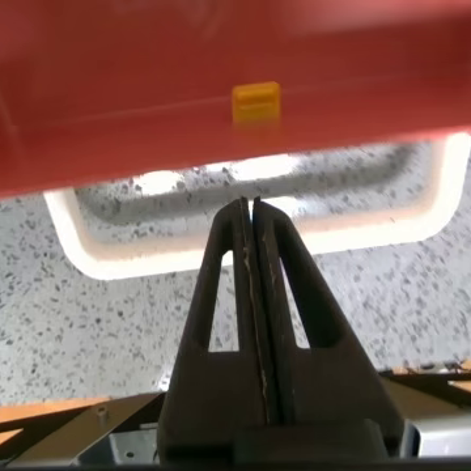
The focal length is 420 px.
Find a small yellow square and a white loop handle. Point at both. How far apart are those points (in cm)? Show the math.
Small yellow square: at (255, 97), depth ≈ 12.9 cm
White loop handle: at (363, 229), depth ≈ 16.2 cm
Offset across the image ≈ 6.0 cm
Depth offset = 16.2 - 12.9 = 3.3 cm
Straight-line distance = √(offset across the image² + depth offset²) = √(6.0² + 3.3²) = 6.8 cm
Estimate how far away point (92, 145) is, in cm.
13.4
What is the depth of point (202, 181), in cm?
18.2
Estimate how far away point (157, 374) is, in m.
0.234
